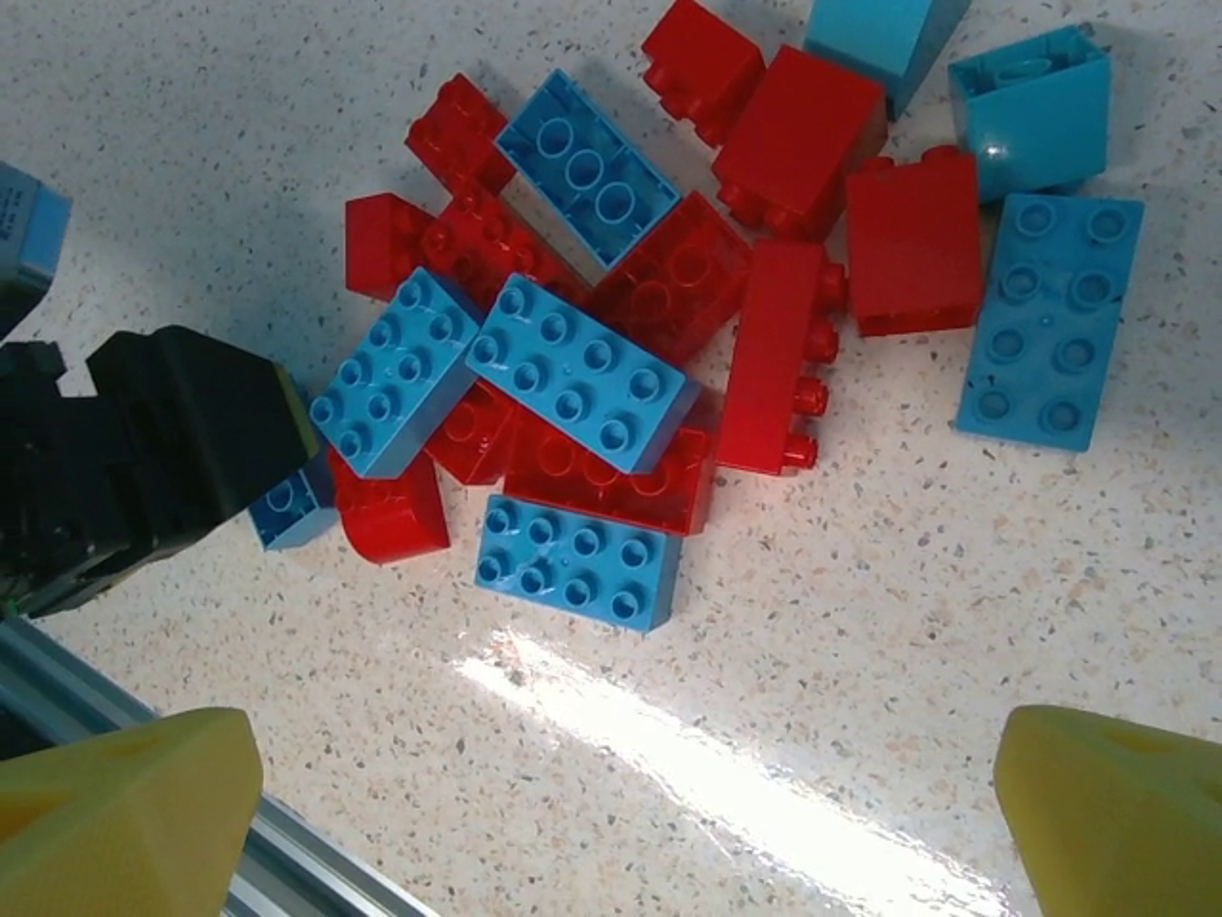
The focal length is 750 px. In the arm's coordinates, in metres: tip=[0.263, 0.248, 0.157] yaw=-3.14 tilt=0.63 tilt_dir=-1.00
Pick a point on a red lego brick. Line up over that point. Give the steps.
Red lego brick: pixel (812, 123)
Spot straight below the gripper: (797, 603)
Gap right in the picture: about 0.012 m
Gap up in the picture: about 0.132 m
Picture right, in the arm's axes = (cos(yaw), sin(yaw)) = (cos(-3.14), sin(-3.14)) = (-1.000, -0.002)
Picture up, in the arm's axes = (-sin(yaw), cos(yaw)) = (0.002, -1.000)
Move = gap right * picture right + gap up * picture up = 0.012 * (-1.000, -0.002) + 0.132 * (0.002, -1.000) = (-0.012, -0.132) m
Target = tip + move = (0.263, 0.248) + (-0.012, -0.132) = (0.251, 0.116) m
Length of the move = sqrt((-0.012)^2 + (-0.132)^2) = 0.133 m
Lined up before the move (within 0.02 m)? 0.133 >= 0.02, so no
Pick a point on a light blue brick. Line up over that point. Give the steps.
Light blue brick: pixel (1062, 258)
Spot straight below the gripper: (797, 603)
Gap right in the picture: about 0.072 m
Gap up in the picture: about 0.092 m
Picture right, in the arm's axes = (cos(yaw), sin(yaw)) = (cos(-3.14), sin(-3.14)) = (-1.000, -0.002)
Picture up, in the arm's axes = (-sin(yaw), cos(yaw)) = (0.002, -1.000)
Move = gap right * picture right + gap up * picture up = 0.072 * (-1.000, -0.002) + 0.092 * (0.002, -1.000) = (-0.072, -0.092) m
Target = tip + move = (0.263, 0.248) + (-0.072, -0.092) = (0.191, 0.156) m
Length of the move = sqrt((-0.072)^2 + (-0.092)^2) = 0.117 m
Lined up before the move (within 0.02 m)? 0.117 >= 0.02, so no
